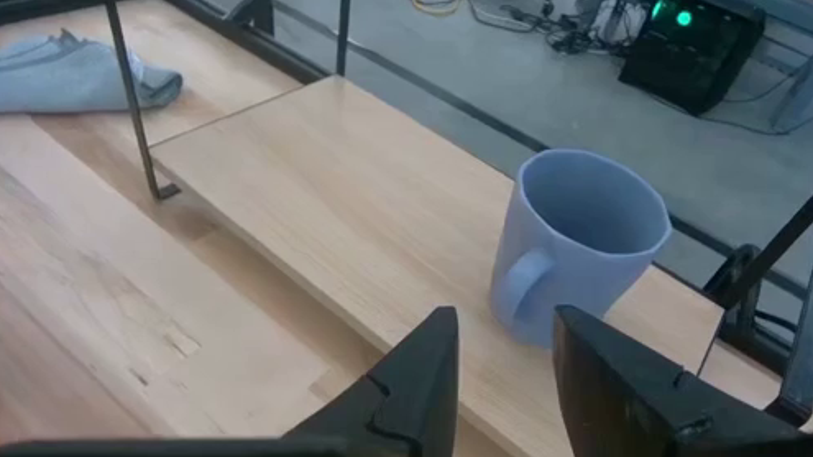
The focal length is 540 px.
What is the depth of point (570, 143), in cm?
219.9
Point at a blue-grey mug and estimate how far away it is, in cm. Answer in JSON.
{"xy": [588, 222], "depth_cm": 34.0}
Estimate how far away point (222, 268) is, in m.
0.388
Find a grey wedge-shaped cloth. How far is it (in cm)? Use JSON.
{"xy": [51, 74], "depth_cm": 46.3}
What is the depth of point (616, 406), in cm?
7.3
